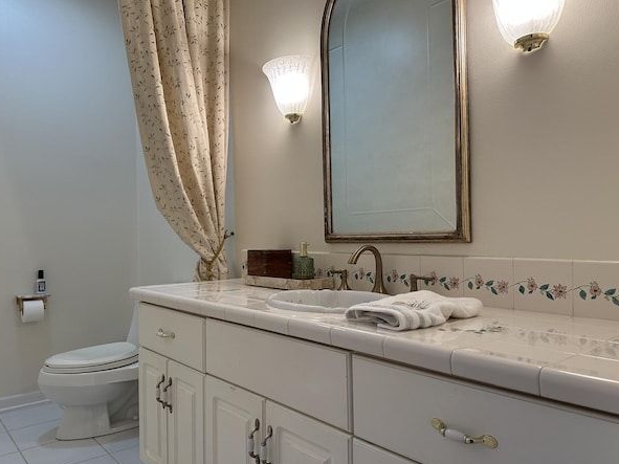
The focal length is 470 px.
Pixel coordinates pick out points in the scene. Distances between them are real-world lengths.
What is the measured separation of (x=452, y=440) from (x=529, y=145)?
0.83 m

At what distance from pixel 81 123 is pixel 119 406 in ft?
5.91

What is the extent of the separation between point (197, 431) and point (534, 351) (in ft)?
3.73

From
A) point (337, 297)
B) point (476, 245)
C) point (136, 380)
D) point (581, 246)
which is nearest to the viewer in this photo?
point (581, 246)

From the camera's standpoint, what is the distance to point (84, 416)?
2416 mm

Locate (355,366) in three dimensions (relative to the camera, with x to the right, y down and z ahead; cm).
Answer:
(10, 29, 102)

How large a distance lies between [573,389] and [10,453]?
8.24 ft

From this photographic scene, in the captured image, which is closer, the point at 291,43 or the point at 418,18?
the point at 418,18

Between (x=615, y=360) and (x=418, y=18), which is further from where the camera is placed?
(x=418, y=18)

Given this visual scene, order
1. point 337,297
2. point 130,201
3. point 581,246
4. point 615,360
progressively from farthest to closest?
point 130,201 → point 337,297 → point 581,246 → point 615,360

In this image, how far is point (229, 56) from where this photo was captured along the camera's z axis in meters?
2.39

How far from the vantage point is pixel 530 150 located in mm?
1277

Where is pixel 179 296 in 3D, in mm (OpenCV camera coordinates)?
(-449, 224, 1626)

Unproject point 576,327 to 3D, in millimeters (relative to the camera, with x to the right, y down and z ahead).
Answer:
(591, 211, 1047)

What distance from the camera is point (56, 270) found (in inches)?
116

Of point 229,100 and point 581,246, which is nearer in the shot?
point 581,246

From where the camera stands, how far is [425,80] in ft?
5.00

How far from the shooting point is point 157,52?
81.2 inches

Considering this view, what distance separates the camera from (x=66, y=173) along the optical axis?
302cm

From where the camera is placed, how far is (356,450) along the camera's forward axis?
3.33 ft

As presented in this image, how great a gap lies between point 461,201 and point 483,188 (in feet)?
0.24

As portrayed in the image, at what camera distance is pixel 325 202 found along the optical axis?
73.6 inches

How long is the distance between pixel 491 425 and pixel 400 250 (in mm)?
864
